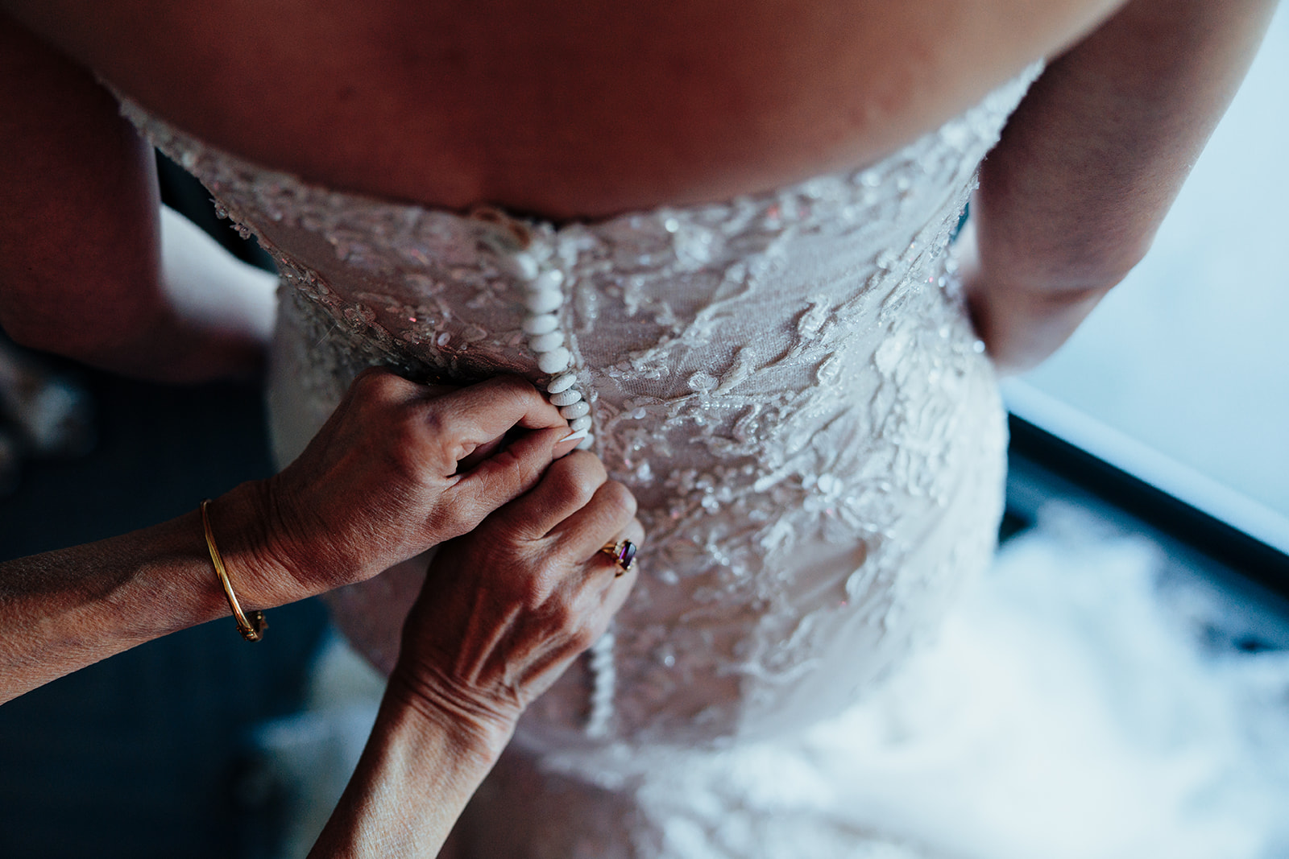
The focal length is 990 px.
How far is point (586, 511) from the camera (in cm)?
42.9
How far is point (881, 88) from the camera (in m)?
0.298
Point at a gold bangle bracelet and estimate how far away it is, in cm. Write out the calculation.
Pixel: (242, 620)
Edge pixels: (201, 502), (255, 640)
Size in the image = √((255 - 201)² + (640 - 502)²) = 148 px
Physical size ≈ 6.2 cm
Depth = focal length · physical size / size in the image = 990 · 6.2 / 148 = 41.5 cm
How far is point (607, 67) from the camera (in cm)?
29.2
